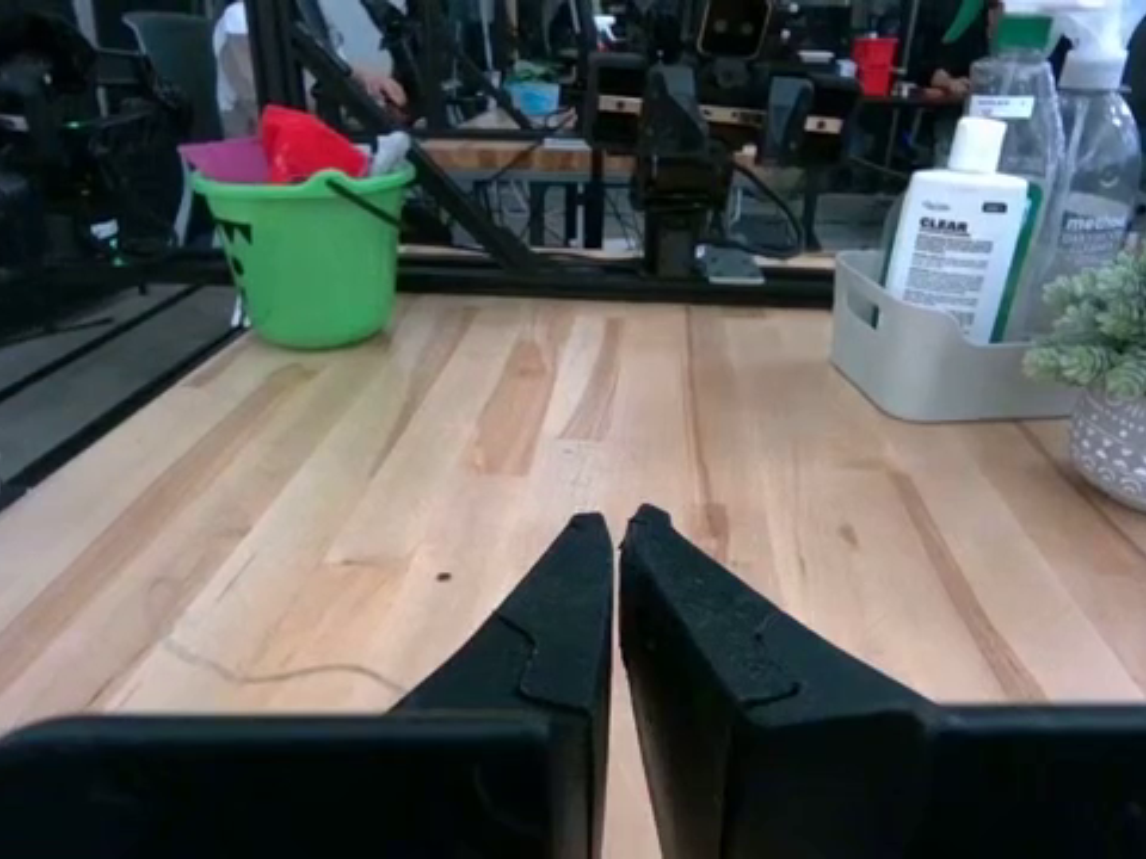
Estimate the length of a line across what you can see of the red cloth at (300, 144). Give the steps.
True size ≈ 7.0 cm
Endpoints: (263, 144), (352, 144)
Size in pixels = 352 - 263 = 89 px
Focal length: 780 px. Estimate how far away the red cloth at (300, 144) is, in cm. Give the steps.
Distance from the camera = focal length · true size / size in pixels = 780 · 7.0 / 89 = 61.3 cm
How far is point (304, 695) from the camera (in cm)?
30.7
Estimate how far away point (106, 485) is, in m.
0.440
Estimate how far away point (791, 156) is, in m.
0.552
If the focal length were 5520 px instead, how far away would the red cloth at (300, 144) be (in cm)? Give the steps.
Distance from the camera = focal length · true size / size in pixels = 5520 · 7.0 / 89 = 434.2 cm
